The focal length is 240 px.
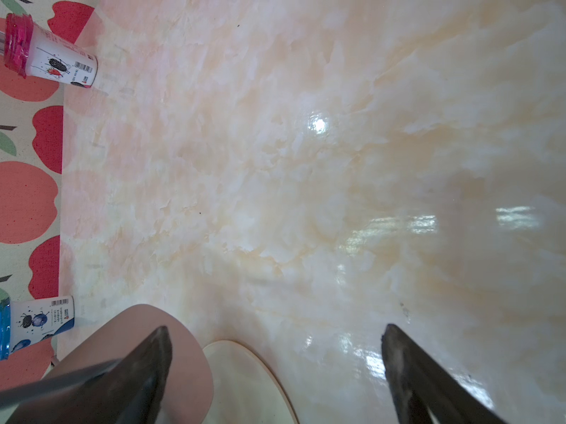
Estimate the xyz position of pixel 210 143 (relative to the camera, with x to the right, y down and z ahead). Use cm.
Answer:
(-7.4, -6.5, 23.6)

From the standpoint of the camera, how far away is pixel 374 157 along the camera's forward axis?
0.146 meters

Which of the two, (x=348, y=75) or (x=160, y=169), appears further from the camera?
(x=160, y=169)

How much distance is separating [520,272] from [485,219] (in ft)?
0.080

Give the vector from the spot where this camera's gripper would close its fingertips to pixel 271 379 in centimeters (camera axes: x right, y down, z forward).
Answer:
(-0.6, 7.1, 8.8)

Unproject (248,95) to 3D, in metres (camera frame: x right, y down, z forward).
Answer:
(-0.031, -0.097, 0.207)

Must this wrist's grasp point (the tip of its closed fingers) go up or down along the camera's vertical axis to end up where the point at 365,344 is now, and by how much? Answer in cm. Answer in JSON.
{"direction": "down", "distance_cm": 2.7}

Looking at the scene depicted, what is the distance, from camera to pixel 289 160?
0.592 feet

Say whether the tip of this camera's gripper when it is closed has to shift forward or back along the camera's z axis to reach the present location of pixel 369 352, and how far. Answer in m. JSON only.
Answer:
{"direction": "forward", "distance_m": 0.050}

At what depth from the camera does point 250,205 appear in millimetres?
203

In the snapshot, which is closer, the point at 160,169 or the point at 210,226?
the point at 210,226

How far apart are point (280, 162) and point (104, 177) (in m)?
0.381

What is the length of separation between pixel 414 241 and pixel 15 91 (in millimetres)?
914

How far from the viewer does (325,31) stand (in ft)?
0.540

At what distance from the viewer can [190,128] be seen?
0.256 meters

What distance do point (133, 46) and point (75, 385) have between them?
406 millimetres

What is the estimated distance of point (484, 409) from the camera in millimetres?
64

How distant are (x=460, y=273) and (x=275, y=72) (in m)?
0.178

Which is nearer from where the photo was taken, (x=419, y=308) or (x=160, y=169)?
(x=419, y=308)

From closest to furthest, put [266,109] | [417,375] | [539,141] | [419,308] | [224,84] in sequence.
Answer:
[417,375]
[539,141]
[419,308]
[266,109]
[224,84]

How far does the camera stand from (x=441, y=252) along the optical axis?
12.7 cm

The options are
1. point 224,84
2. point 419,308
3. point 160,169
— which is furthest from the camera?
point 160,169

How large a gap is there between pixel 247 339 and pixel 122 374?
0.145 meters

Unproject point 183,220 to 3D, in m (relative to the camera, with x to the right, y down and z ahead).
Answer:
(-0.112, 0.008, 0.261)

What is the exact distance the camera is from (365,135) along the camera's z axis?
0.489ft

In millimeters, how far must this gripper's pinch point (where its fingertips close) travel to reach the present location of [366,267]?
77

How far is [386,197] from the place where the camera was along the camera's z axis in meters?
0.142
